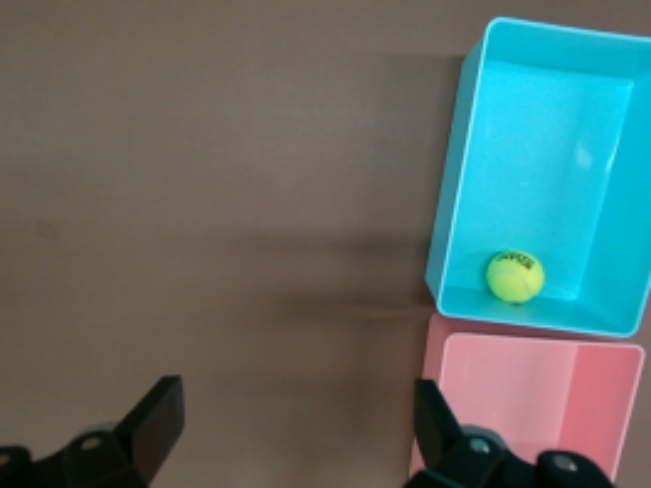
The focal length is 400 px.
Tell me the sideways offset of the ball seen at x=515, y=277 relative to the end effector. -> 24.6cm right or so.
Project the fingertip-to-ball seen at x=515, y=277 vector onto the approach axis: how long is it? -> Roughly 32.0cm ahead of the tips.
